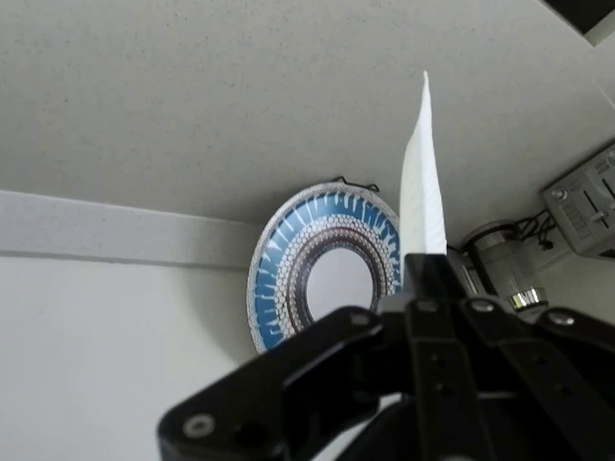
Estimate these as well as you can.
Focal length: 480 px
Operator: Need depth of the spot at pixel (512, 93) from the camera.
Robot: 81.1 centimeters.
Operator: How much greater is the camera distance to the blue-ringed disc at (335, 279) than to the spot at pixel (128, 304)?
Robot: 14.3 centimeters.
Operator: Along the viewing direction, how far away is the spot at pixel (383, 111)?
Robot: 77.6 centimeters.
Operator: What's the as-the-crow-flies distance from the blue-ringed disc at (335, 279) to the spot at pixel (512, 93)?
Robot: 46.2 centimeters.
Operator: Please tell me the depth of the spot at pixel (42, 231) as seen from the camera.
Robot: 74.5 centimeters.
